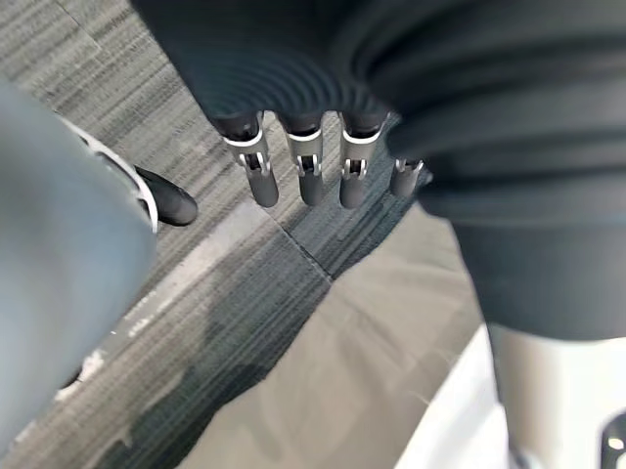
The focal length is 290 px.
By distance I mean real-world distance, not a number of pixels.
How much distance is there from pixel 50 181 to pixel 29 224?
3.1cm

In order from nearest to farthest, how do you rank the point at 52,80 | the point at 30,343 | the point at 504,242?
1. the point at 504,242
2. the point at 30,343
3. the point at 52,80

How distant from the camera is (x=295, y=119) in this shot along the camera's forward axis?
119mm

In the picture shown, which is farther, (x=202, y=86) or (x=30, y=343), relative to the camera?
(x=30, y=343)

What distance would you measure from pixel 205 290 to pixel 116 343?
167 millimetres

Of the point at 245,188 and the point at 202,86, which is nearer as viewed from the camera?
the point at 202,86

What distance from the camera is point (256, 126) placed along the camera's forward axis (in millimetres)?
115

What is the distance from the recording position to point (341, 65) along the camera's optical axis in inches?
2.47

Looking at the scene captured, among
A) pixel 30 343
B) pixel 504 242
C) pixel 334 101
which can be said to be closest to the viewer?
pixel 504 242

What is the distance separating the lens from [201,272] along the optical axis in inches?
21.25

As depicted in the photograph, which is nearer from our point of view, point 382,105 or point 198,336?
point 382,105

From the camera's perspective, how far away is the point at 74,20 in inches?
18.29

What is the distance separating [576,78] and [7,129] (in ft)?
0.745

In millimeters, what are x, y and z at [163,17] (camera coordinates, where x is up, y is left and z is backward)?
(46, 32, -60)

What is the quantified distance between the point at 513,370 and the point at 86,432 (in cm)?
69.5

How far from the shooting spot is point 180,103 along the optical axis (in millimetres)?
507

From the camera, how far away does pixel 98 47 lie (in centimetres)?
47.4

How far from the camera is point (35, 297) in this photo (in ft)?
0.486

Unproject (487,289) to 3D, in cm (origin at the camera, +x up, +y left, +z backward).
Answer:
(-1.0, -3.6, -6.3)

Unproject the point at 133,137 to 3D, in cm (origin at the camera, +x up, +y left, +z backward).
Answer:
(17.6, 31.0, -49.1)

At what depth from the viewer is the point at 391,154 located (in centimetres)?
6.8

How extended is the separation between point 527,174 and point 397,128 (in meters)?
0.026

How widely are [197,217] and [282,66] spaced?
51.0 centimetres
